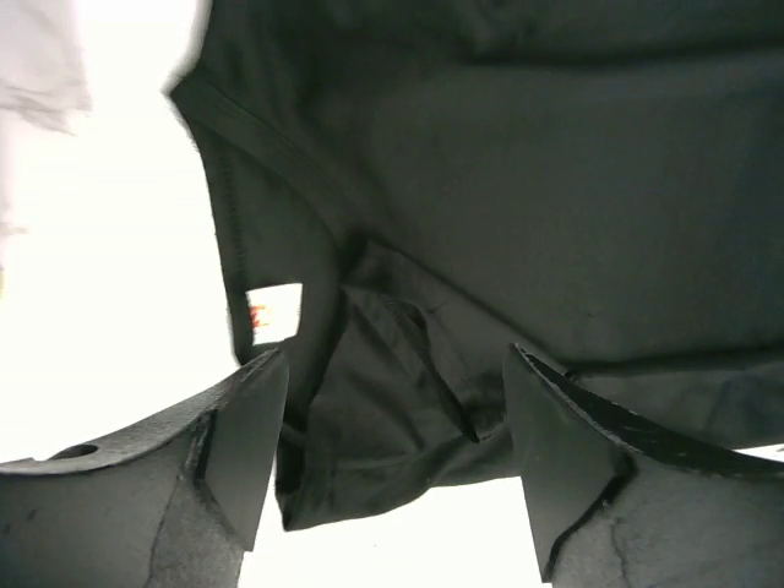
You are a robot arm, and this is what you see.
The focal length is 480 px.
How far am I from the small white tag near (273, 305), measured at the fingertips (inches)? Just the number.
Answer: 4.4
